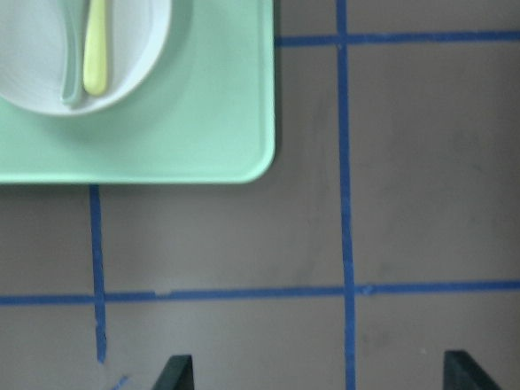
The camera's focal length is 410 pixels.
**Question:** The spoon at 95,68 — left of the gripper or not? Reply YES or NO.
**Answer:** YES

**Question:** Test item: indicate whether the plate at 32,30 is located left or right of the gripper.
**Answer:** I'd say left.

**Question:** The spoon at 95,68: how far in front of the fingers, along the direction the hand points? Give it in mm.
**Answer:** The spoon at 95,68 is 234 mm ahead.

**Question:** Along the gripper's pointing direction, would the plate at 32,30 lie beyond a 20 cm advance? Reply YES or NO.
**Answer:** YES

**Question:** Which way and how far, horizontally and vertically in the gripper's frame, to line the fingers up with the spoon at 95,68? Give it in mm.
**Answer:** It's 189 mm left and 168 mm up in the gripper's frame.

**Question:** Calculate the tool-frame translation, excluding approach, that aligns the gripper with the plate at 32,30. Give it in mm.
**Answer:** You'd move 252 mm left and 206 mm up.

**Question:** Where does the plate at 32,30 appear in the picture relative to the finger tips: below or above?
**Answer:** The plate at 32,30 appears above the finger tips in the picture.

